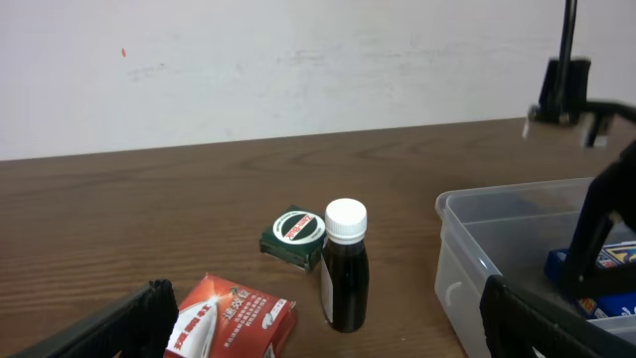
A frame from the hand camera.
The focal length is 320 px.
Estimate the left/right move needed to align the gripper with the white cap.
0.018 m right
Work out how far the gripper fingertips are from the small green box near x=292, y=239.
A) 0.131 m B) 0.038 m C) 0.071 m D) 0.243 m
D) 0.243 m
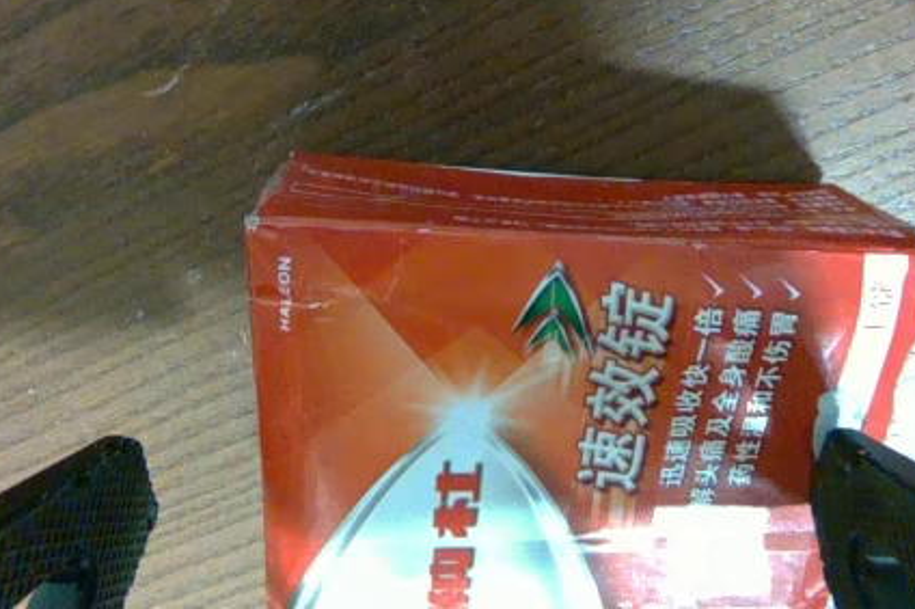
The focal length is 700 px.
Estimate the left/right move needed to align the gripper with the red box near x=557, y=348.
0.012 m right
